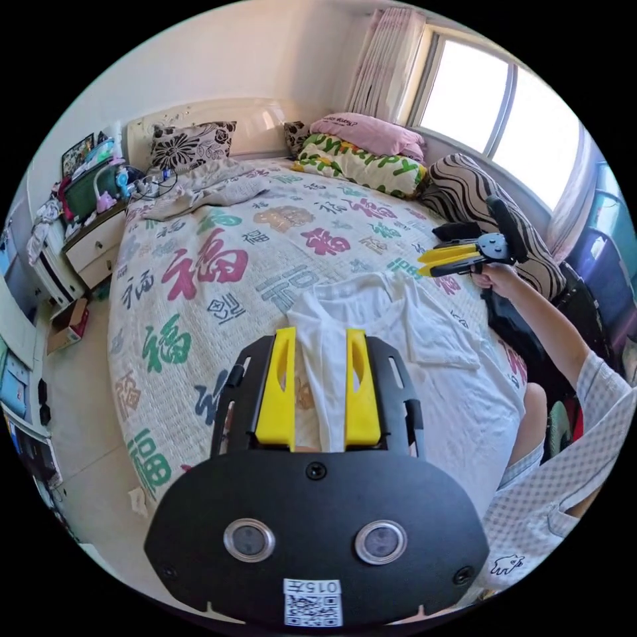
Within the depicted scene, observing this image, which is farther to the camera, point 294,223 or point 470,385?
point 294,223

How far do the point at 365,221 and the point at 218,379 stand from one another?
2.093 ft

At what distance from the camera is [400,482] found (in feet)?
0.133

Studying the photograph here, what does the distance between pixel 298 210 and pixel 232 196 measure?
261 mm

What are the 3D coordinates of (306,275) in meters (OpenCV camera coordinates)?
(-0.031, -0.105, 0.387)

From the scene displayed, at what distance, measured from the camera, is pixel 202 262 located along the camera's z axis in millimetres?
367

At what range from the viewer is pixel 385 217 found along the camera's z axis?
0.648 metres

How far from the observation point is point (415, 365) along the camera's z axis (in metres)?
0.300

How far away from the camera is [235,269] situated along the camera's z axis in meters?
0.367

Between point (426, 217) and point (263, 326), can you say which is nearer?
point (263, 326)

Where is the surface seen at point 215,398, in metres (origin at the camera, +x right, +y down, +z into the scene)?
(-0.151, 0.106, 0.229)

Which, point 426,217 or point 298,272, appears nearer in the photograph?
point 298,272

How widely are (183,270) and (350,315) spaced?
39.1 centimetres

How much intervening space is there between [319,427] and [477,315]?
0.516 meters

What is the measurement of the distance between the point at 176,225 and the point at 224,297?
1.488ft

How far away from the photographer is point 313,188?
29.29 inches

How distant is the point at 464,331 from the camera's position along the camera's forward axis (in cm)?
35.7

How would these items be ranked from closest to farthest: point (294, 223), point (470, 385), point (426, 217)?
point (470, 385) < point (294, 223) < point (426, 217)

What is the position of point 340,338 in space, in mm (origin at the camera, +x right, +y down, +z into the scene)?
(33, 24, 306)

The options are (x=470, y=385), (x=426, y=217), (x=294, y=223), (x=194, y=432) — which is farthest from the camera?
(x=426, y=217)

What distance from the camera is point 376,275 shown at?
38.4 centimetres

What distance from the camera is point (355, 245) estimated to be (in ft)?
1.596

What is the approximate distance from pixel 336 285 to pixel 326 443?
276mm
